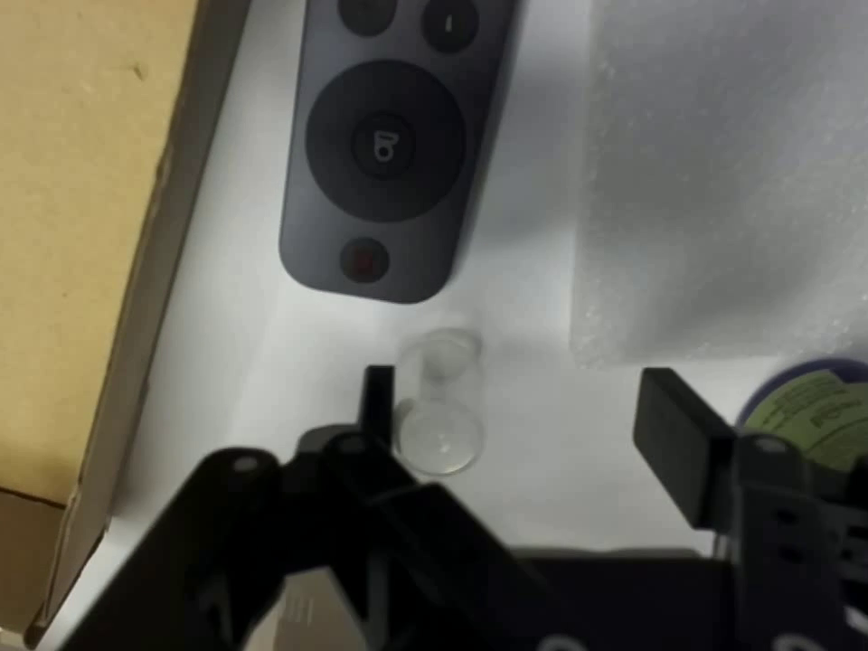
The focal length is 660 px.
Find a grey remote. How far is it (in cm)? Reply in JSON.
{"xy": [400, 55], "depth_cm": 15.2}
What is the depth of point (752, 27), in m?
0.150
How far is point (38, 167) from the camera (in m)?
0.165
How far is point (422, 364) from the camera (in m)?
0.190
